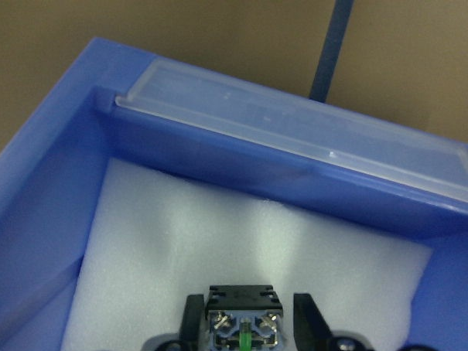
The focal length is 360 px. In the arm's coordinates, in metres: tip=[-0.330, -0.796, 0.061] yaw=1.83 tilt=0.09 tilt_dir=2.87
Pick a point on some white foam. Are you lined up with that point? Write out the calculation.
White foam: pixel (169, 236)
Spot straight below the gripper: (248, 315)
Gap right in the picture: about -0.037 m
Gap up in the picture: about 0.034 m
Picture right, in the arm's axes = (cos(yaw), sin(yaw)) = (cos(1.83), sin(1.83)) = (-0.256, 0.967)
Picture up, in the arm's axes = (-sin(yaw), cos(yaw)) = (-0.967, -0.256)
Move = gap right * picture right + gap up * picture up = -0.037 * (-0.256, 0.967) + 0.034 * (-0.967, -0.256) = (-0.023, -0.044) m
New position = tip + move = (-0.330, -0.796) + (-0.023, -0.044) = (-0.353, -0.840) m
Distance to move = sqrt((-0.023)^2 + (-0.044)^2) = 0.050 m
Lined up (within 0.02 m)? 0.050 >= 0.02, so no
